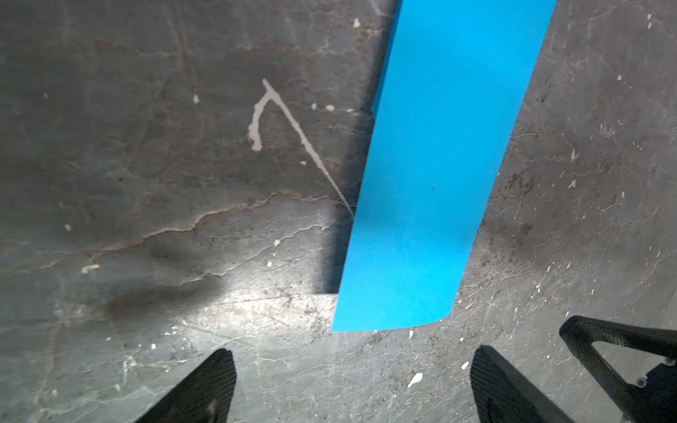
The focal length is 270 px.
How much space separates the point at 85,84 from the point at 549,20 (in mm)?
219

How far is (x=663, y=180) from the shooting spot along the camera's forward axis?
12.21 inches

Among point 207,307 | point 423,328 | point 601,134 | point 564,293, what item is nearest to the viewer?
point 207,307

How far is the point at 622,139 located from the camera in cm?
24.0

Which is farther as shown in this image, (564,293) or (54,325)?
(564,293)

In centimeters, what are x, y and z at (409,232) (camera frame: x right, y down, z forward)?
(3.8, 1.0, 13.9)

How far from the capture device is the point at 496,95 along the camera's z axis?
144mm

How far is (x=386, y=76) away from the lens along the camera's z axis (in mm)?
117

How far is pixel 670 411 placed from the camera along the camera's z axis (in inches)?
5.47

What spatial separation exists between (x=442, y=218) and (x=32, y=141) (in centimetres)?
16.1

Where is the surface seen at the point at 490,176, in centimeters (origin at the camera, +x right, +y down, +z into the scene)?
(9.1, -1.9, 15.7)

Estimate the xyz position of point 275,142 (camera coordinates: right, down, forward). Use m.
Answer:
(-0.025, -0.026, 0.113)

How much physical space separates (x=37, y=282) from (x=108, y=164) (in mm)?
42

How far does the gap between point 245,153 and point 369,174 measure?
0.053m

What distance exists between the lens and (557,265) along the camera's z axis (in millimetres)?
240

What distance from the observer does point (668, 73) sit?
9.83 inches

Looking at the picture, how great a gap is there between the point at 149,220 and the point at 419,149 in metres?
0.116

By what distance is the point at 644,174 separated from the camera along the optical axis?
0.280 m

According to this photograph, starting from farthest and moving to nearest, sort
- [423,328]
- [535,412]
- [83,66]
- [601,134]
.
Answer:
[601,134] → [423,328] → [83,66] → [535,412]

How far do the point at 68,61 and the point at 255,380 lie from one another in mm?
134

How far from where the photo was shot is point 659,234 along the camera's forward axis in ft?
1.144

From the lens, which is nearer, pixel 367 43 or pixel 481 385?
pixel 481 385

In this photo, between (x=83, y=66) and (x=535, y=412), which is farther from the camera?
(x=83, y=66)
